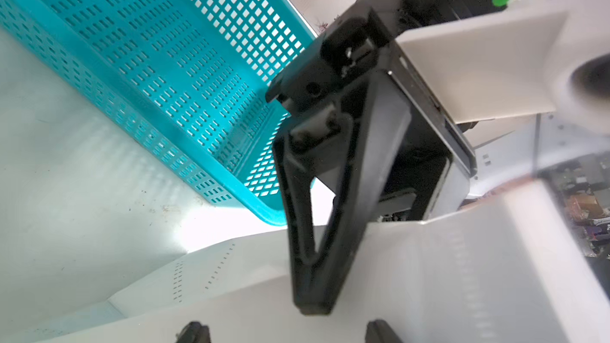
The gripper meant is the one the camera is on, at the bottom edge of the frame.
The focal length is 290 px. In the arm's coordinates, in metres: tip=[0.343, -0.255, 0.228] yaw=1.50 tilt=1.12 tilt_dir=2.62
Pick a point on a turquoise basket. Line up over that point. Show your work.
Turquoise basket: pixel (146, 5)
Spot straight below the gripper: (115, 332)
Offset right in the image ≈ -0.051 m, ignoring height (the point only appears right of the landing spot because of the viewpoint)
Offset up in the image ≈ 0.333 m
Image right, in the arm's axes = (cos(yaw), sin(yaw)) = (cos(1.50), sin(1.50)) = (0.071, 0.997)
Image up, in the arm's axes = (-sin(yaw), cos(yaw)) = (-0.997, 0.071)
Move = offset right × image right + offset up × image up = -0.051 × (0.071, 0.997) + 0.333 × (-0.997, 0.071) = (-0.336, -0.027) m
New position = tip + move = (0.343, -0.255) + (-0.336, -0.027) = (0.007, -0.282) m
Distance to move = √((-0.336)² + (-0.027)²) = 0.337 m
Lined up before moving (within 0.02 m)? 0.337 ≥ 0.02, so no
